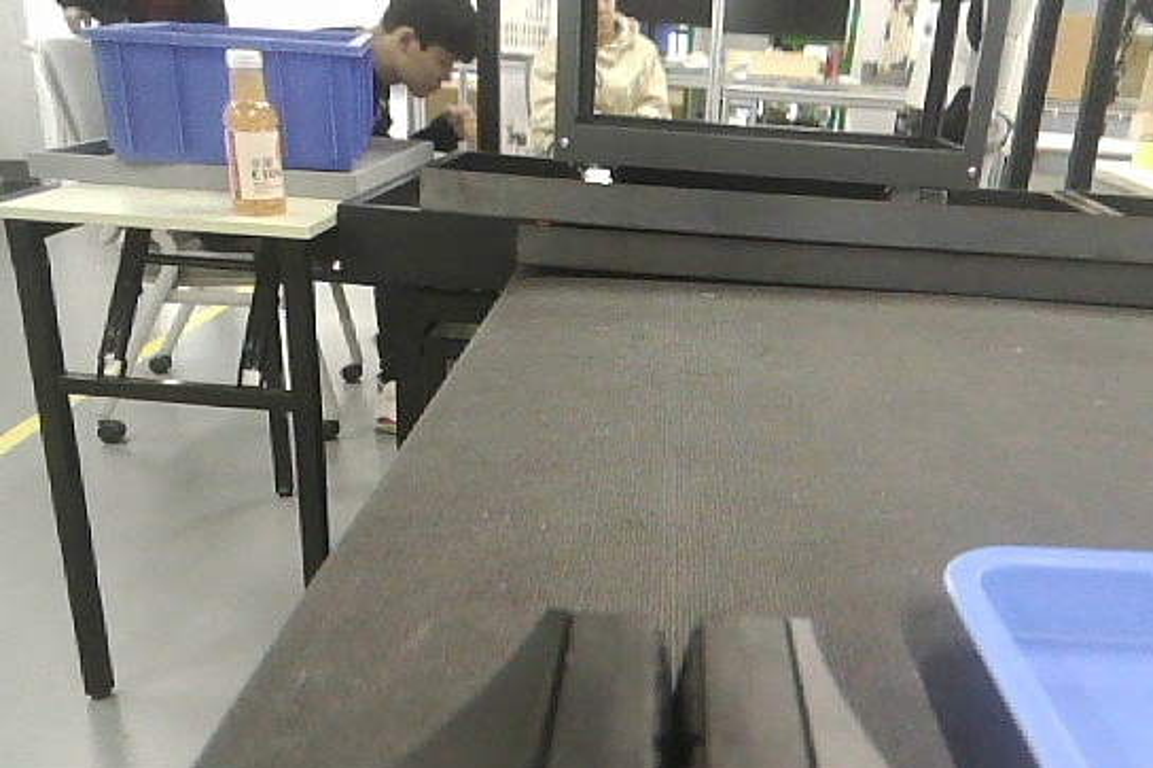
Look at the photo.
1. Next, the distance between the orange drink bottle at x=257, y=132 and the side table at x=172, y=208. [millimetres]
My estimate is 153 millimetres.
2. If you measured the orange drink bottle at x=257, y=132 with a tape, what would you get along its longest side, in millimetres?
Best guess, 183 millimetres.
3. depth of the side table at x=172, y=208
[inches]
50.9 inches or so.
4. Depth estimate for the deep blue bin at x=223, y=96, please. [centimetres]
That's 131.0 centimetres.
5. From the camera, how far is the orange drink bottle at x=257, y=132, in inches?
Looks like 49.0 inches.
